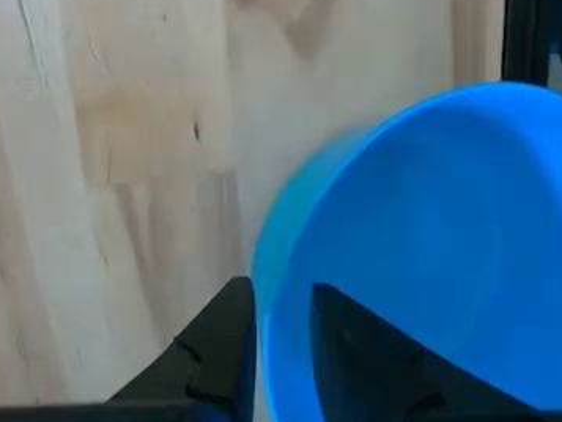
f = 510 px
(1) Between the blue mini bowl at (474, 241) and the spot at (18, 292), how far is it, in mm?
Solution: 146
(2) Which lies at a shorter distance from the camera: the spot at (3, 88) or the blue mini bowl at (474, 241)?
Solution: spot at (3, 88)
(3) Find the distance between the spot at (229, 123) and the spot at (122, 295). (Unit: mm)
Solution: 59
